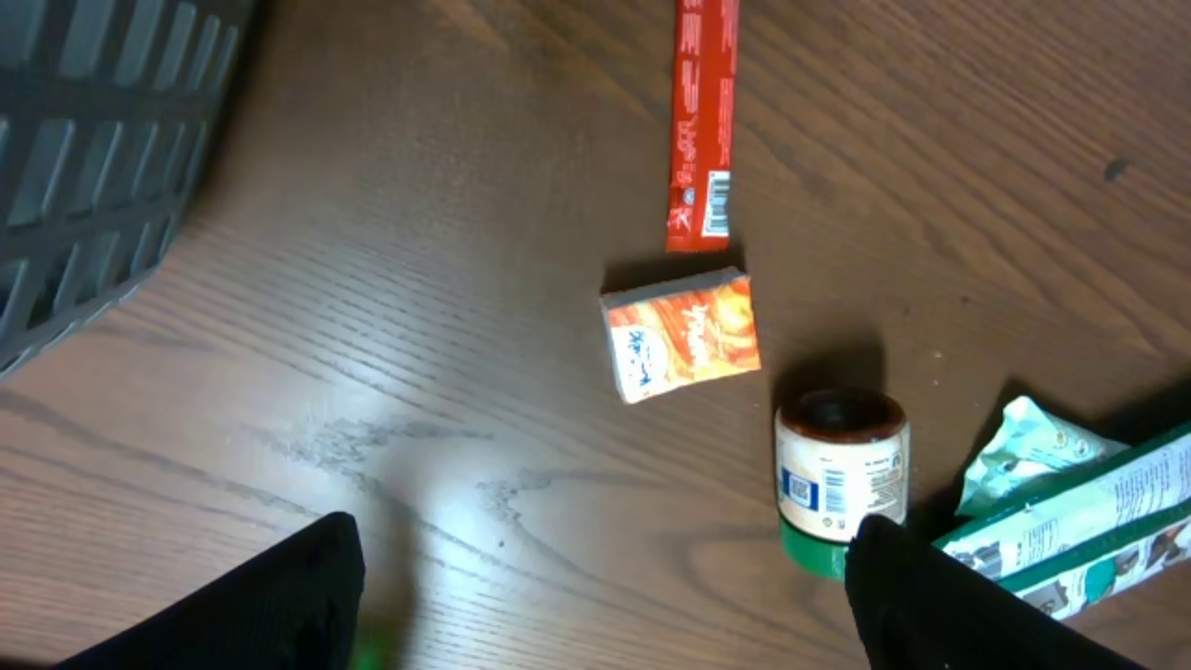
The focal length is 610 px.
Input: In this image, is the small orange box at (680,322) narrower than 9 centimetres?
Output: yes
